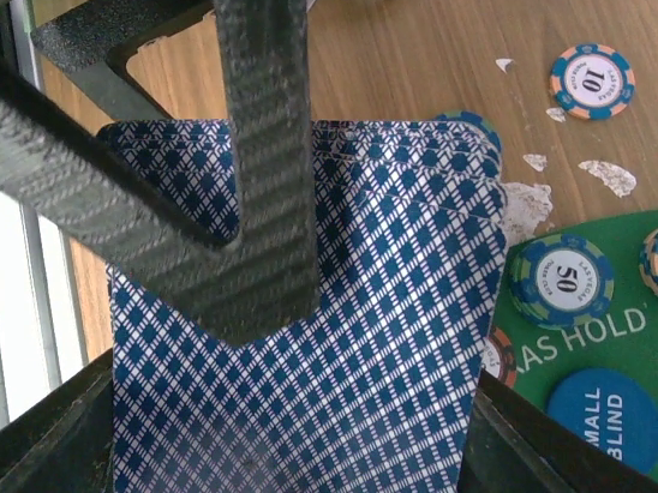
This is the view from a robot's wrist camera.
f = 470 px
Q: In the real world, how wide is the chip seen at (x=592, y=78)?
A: approx. 4.0 centimeters
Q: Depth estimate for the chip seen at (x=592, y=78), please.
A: approx. 23.3 centimeters
